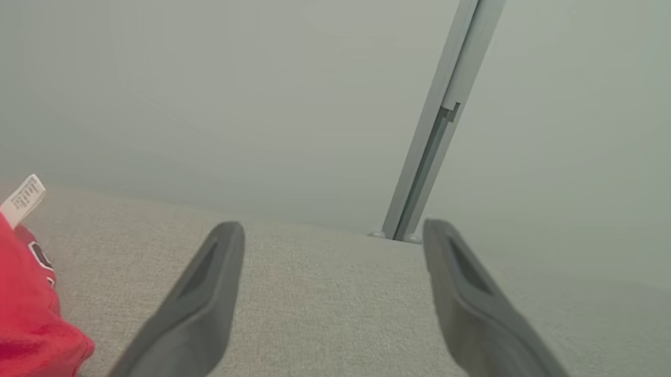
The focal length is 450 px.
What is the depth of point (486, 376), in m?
0.072
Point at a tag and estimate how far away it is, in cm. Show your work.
Position in the image: (28, 194)
Endpoints: (6, 218), (41, 183)
Size in the image = √((41 - 6)² + (218 - 183)²) = 49 px
Real size ≈ 3.0 cm
Depth = focal length · real size / size in the image = 450 · 3.0 / 49 = 27.6 cm
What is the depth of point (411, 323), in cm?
36.9
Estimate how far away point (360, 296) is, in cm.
38.7
